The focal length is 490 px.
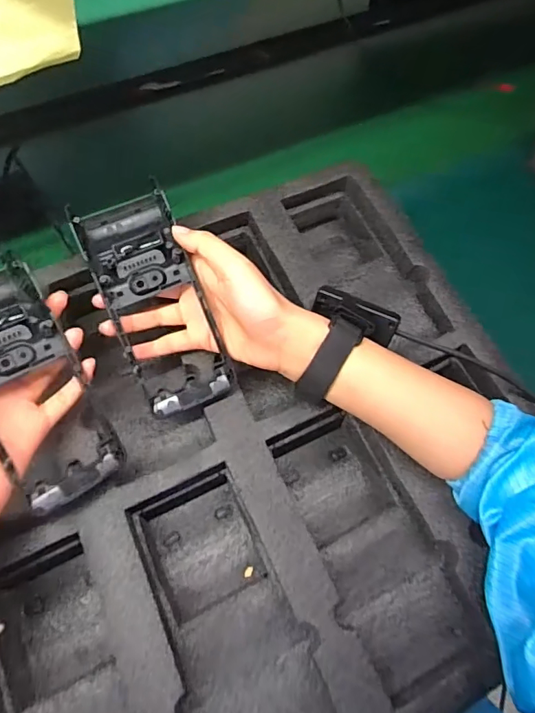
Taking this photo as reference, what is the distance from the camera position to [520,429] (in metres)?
0.345

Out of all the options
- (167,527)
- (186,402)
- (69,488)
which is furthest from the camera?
(167,527)

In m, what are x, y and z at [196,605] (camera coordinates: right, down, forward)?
(-0.057, 0.199, 0.406)

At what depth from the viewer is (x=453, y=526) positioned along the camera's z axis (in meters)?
0.373

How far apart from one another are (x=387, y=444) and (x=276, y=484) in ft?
0.306

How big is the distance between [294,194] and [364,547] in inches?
12.70

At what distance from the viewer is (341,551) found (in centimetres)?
38.4

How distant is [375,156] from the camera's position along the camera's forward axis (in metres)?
0.700

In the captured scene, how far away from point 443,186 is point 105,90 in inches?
19.35

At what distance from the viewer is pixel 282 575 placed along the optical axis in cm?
35.6

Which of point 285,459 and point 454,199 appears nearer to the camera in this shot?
point 285,459

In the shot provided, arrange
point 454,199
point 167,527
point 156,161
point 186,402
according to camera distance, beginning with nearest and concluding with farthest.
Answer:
point 186,402
point 167,527
point 454,199
point 156,161

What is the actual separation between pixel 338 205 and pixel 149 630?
429 mm

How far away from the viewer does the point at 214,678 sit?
0.353 m

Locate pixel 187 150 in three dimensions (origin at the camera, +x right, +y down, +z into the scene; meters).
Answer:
(-0.129, -0.333, 0.765)

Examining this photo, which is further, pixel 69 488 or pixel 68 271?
pixel 68 271

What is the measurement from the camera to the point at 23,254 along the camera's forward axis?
1.736 ft

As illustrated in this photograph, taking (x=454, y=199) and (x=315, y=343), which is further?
(x=454, y=199)

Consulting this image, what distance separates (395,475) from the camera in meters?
0.390

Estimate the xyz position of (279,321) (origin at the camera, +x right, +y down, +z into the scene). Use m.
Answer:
(0.008, -0.026, 0.345)

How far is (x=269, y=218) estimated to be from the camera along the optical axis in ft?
1.512

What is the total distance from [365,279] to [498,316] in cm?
26.0

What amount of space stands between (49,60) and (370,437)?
35.2cm
